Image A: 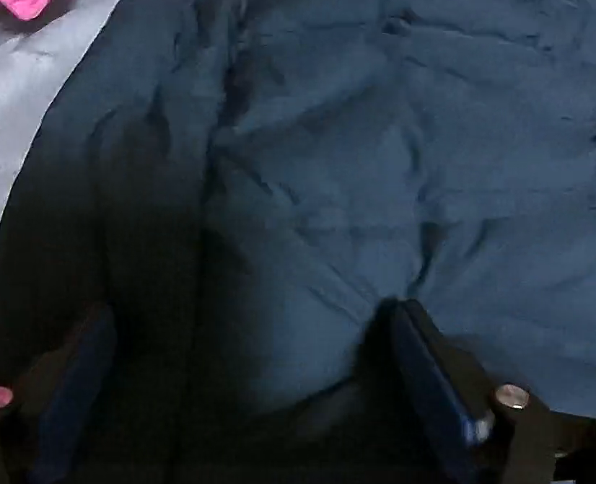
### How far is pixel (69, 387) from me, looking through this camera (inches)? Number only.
3.0

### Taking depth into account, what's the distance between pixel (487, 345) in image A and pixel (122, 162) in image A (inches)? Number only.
4.9

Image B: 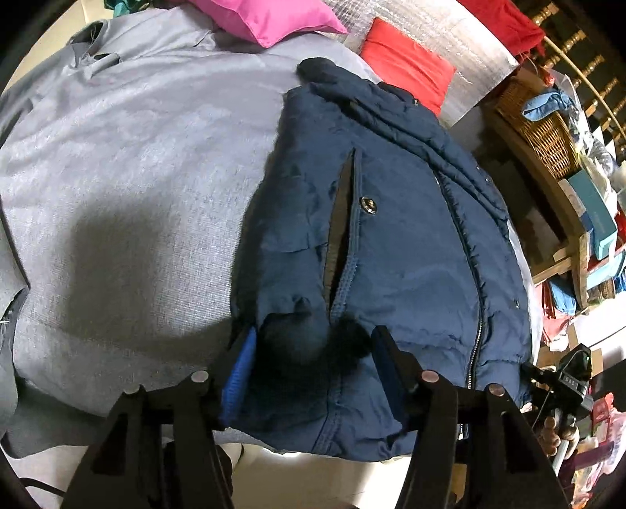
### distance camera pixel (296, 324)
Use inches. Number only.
4.3

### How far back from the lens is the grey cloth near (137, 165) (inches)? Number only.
4.7

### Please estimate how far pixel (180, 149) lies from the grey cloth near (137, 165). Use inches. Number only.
1.4

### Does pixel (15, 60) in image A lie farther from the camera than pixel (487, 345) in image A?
Yes.

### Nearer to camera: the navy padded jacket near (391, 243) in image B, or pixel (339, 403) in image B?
pixel (339, 403) in image B

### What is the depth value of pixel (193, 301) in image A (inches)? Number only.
4.6

